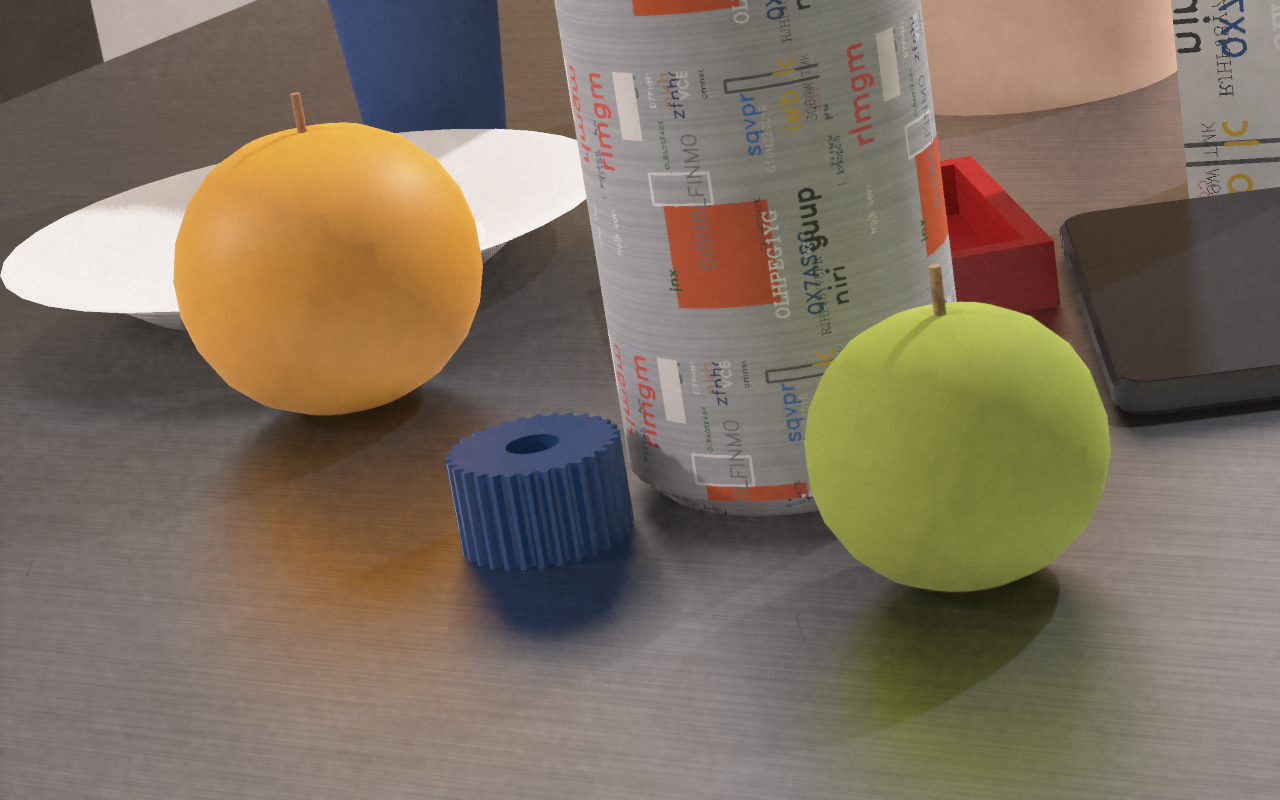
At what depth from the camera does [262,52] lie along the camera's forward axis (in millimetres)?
1237

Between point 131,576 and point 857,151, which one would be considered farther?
point 131,576

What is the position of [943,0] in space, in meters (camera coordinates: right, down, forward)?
(0.100, -0.132, 0.930)

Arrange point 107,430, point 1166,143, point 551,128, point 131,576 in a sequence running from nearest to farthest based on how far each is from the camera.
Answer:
1. point 131,576
2. point 107,430
3. point 1166,143
4. point 551,128

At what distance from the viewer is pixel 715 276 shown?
1.977ft

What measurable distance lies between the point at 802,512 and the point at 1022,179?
0.262 metres

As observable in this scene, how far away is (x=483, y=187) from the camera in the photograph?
0.910 metres

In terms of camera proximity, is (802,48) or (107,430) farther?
(107,430)

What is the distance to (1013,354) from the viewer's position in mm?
547

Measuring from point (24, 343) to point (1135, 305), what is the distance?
34.5cm

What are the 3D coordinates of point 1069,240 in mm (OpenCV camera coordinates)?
(116, -43, 762)

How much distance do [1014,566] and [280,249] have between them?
23.0 centimetres

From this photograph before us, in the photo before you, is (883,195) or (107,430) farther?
(107,430)

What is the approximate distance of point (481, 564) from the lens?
623 mm

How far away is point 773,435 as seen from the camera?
61.2 centimetres

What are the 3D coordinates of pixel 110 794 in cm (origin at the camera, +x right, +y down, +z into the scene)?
(-10.2, 7.6, 54.1)

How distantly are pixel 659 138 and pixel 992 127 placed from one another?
344mm

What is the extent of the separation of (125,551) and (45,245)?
0.248 metres

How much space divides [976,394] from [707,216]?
0.085 m

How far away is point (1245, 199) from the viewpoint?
0.772 meters

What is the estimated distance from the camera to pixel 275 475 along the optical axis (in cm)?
70.2

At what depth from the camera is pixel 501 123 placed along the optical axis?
995 mm

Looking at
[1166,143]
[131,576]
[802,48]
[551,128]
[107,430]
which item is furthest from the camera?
[551,128]
